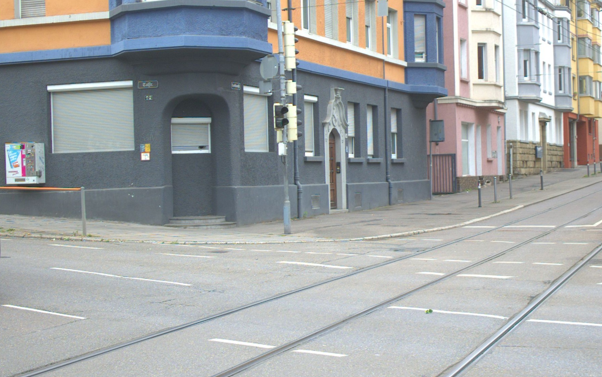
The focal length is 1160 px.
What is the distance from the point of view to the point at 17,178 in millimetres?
29432

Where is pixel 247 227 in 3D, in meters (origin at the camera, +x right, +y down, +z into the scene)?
(-1.30, 0.94, 28.44)

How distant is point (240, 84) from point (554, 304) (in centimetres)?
1673

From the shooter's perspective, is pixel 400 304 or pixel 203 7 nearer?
pixel 400 304

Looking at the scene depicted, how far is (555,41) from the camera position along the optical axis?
2838 inches

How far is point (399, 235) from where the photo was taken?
85.9ft

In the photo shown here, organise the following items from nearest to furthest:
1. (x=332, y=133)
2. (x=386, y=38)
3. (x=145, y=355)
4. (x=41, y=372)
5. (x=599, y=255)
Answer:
(x=41, y=372) < (x=145, y=355) < (x=599, y=255) < (x=332, y=133) < (x=386, y=38)

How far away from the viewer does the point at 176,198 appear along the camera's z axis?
93.3 feet

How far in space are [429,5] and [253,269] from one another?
28089 mm

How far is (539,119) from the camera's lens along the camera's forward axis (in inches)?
2621

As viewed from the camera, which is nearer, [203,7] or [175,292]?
[175,292]

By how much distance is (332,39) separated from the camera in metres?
34.9

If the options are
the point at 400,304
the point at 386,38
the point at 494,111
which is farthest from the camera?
the point at 494,111

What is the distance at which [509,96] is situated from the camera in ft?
181

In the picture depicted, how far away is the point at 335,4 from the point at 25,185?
13459 millimetres

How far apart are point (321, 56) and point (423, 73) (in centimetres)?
1021

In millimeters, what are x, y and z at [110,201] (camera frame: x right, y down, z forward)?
(-4724, 313, 28777)

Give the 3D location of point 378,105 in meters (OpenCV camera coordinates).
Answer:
(2.64, -2.80, 39.83)

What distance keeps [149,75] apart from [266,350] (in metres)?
19.2

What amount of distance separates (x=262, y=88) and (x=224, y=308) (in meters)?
17.7

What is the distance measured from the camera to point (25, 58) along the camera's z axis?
29621mm

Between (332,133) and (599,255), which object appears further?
(332,133)

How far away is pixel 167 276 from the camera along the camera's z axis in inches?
637
